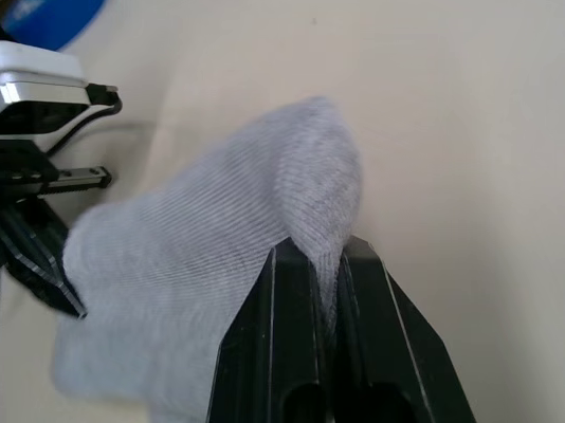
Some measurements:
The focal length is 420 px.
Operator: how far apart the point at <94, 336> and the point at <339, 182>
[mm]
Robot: They're about 143 mm apart.
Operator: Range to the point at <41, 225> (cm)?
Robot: I'd say 21.7 cm.
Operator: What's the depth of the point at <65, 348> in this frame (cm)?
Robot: About 19.5 cm from the camera.
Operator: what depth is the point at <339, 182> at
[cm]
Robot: 8.5 cm, roughly.
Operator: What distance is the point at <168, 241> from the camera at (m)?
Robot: 0.134 m.
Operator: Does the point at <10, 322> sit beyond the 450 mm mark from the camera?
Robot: no
